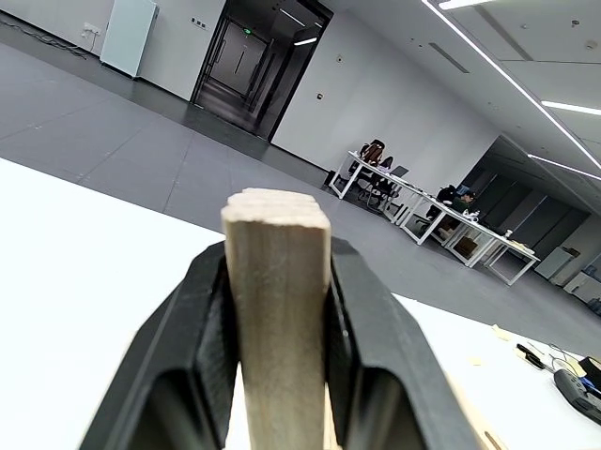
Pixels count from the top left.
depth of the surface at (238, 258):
64 mm
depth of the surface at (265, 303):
67 mm
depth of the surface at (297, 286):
66 mm
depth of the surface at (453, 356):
555 mm
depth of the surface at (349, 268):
71 mm
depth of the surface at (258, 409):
77 mm
